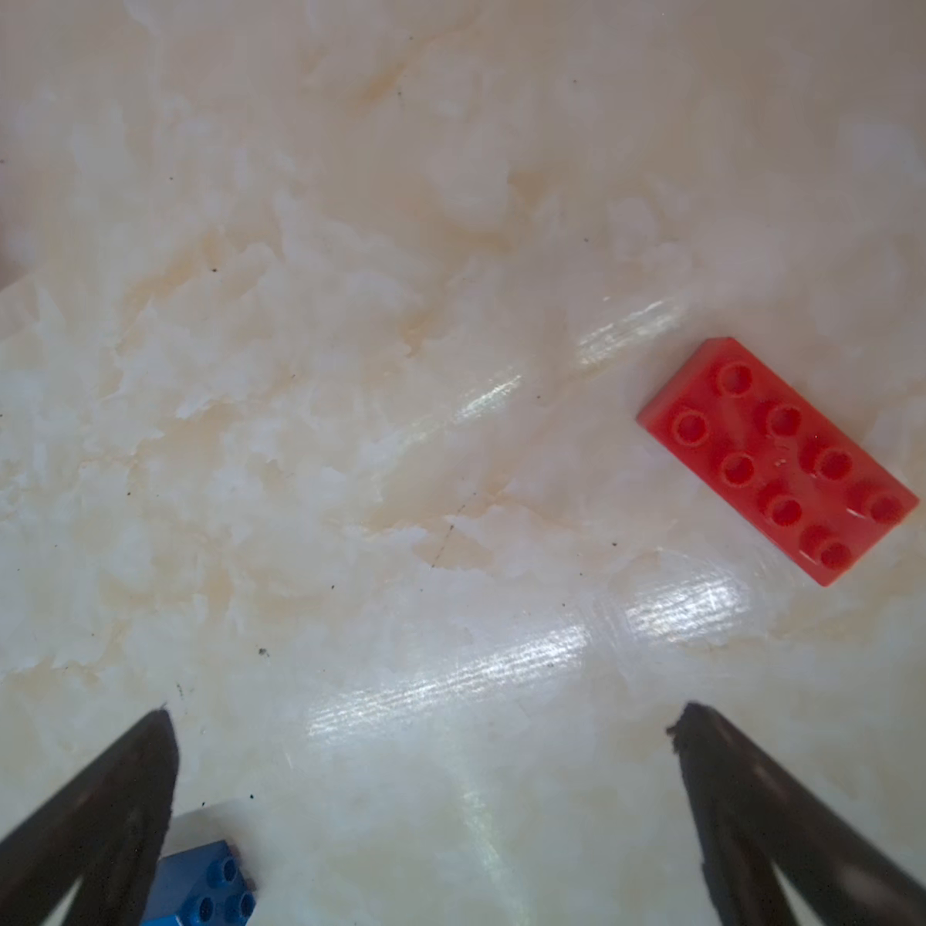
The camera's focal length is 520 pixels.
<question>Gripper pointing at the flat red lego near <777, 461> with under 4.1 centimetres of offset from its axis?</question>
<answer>Nope</answer>
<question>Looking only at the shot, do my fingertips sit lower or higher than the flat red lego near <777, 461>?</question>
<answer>Lower</answer>
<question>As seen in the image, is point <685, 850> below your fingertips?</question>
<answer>Yep</answer>
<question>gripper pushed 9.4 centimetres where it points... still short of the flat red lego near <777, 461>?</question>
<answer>Nope</answer>
